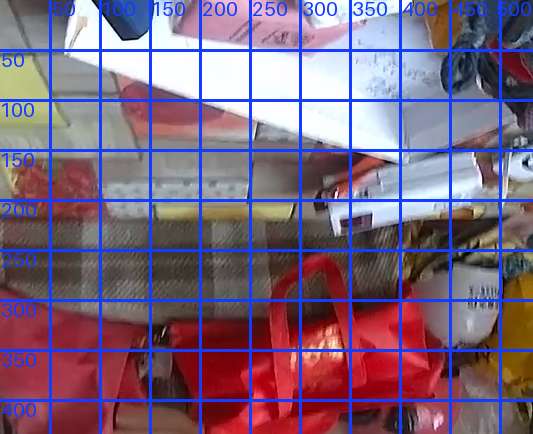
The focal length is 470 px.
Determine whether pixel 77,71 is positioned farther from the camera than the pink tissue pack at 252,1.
yep
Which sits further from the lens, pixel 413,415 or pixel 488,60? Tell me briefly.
It's pixel 413,415.
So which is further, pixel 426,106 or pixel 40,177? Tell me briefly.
Pixel 40,177 is further.
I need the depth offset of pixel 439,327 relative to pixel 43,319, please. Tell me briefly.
Pixel 439,327 sits 7.3in further back.
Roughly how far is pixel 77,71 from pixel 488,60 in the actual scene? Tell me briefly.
Looks like 10.0in.
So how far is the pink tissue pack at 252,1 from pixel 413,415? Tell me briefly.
The distance is about 30.1in.
